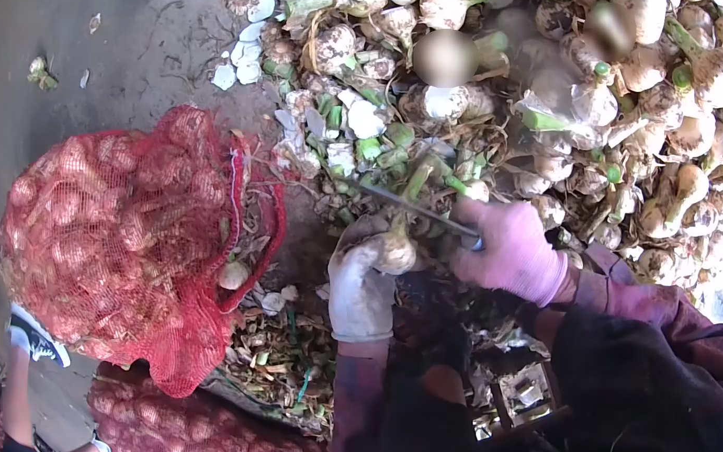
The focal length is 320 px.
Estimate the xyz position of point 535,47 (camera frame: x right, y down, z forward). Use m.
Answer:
(0.164, -0.176, 0.242)

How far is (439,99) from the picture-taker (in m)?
0.287

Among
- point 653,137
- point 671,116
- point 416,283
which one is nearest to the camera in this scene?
point 671,116

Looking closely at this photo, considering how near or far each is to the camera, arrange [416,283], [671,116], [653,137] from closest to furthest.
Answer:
1. [671,116]
2. [653,137]
3. [416,283]

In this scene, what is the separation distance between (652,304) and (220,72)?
1.888 ft

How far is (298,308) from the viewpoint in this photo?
47.9 centimetres

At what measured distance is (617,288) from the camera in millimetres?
220

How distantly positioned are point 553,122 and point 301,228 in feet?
1.143

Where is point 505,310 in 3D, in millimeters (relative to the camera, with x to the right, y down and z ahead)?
(220, 132, 447)

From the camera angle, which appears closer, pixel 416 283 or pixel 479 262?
pixel 479 262

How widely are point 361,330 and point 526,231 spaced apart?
17.2cm

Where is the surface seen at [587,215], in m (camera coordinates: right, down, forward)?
(0.294, -0.013, 0.344)

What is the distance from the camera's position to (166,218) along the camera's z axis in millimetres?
342

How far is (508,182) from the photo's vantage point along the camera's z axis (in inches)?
15.74

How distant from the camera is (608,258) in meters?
0.266

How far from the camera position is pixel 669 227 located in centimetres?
23.8

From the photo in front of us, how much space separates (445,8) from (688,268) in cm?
63.9

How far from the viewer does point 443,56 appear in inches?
11.22

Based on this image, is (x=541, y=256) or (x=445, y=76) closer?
(x=541, y=256)

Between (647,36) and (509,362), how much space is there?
537mm

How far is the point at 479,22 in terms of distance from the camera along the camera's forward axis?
280mm

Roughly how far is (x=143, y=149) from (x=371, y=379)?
0.399 meters

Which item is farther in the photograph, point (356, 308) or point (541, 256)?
point (356, 308)
